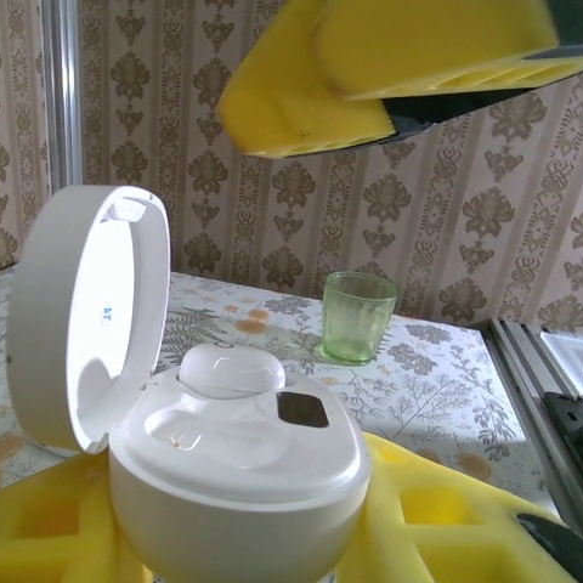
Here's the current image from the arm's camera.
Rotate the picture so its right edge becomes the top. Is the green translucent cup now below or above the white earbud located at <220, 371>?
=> Above
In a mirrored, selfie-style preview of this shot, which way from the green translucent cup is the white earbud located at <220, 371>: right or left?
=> Right
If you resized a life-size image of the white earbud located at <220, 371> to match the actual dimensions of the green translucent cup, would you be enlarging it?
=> Yes
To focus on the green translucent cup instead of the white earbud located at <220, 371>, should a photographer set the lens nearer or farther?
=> Farther
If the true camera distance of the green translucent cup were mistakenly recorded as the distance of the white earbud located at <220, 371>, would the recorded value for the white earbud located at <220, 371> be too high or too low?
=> Too high
